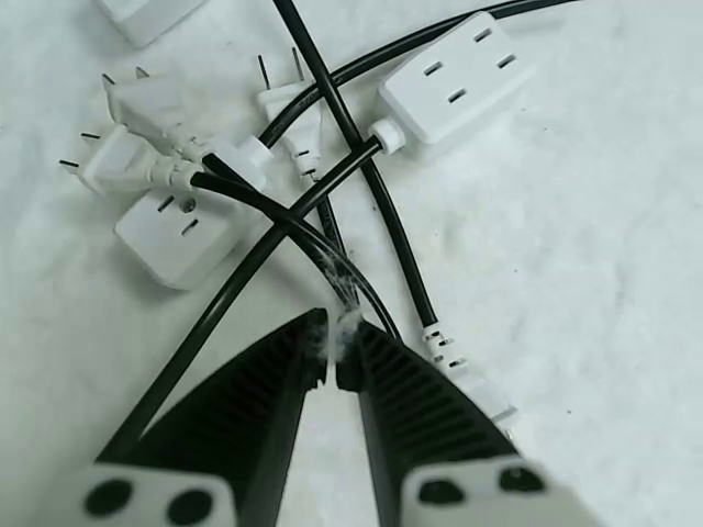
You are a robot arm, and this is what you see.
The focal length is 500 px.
(1) To stop the grounded socket at (177,233) from being pushed sideways into the two-outlet socket block at (456,75), which side of the grounded socket at (177,233) should a stopper go on, left or right, as the camera sees it?
Solution: Right.
(2) Suppose the robot is aiming for the two-outlet socket block at (456,75) but is positioned above the grounded socket at (177,233) by mistake. To fix this, should it move right or left?
Solution: Right.
(3) If you swept your eyes down from the top edge of the picture, which of the two-outlet socket block at (456,75) or the grounded socket at (177,233) would you come to first?
Solution: The two-outlet socket block.
